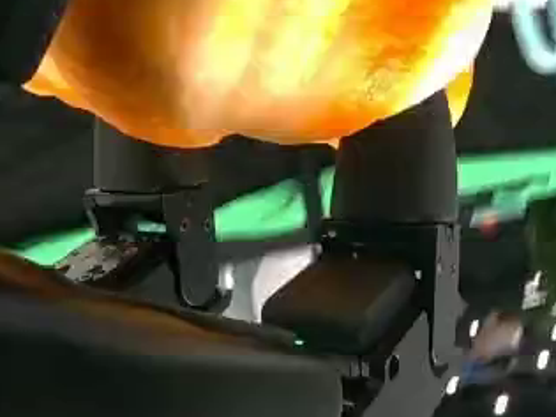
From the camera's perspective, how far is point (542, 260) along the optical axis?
390.6 cm

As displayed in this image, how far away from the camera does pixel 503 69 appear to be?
0.824 meters

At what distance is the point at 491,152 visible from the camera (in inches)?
32.33

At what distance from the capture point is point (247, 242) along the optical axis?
100.4 centimetres

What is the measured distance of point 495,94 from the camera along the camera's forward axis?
82.2 cm

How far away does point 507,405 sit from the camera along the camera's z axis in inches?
171.57
